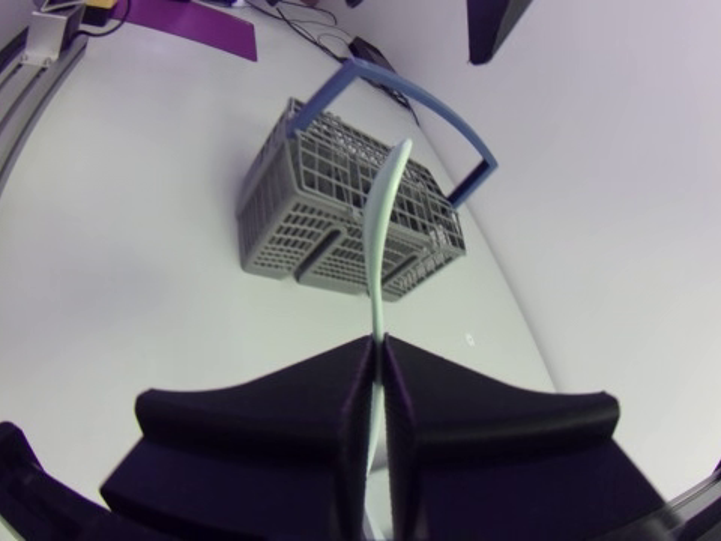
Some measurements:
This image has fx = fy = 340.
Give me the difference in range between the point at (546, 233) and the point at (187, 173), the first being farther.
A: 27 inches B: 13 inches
B: 13 inches
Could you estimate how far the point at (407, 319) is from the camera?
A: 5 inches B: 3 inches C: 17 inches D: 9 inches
C: 17 inches
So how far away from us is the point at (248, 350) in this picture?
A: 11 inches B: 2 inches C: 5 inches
A: 11 inches
